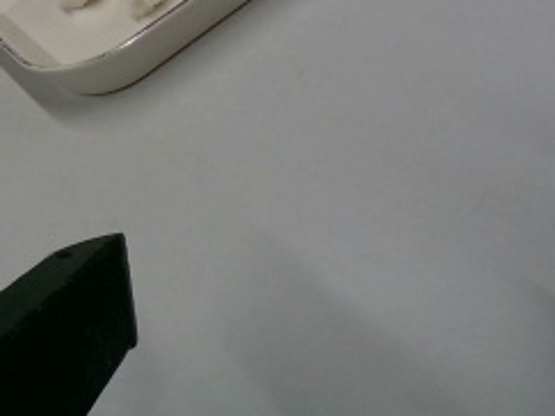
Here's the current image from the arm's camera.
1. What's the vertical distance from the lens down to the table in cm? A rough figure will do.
11 cm
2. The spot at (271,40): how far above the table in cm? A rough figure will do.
0 cm
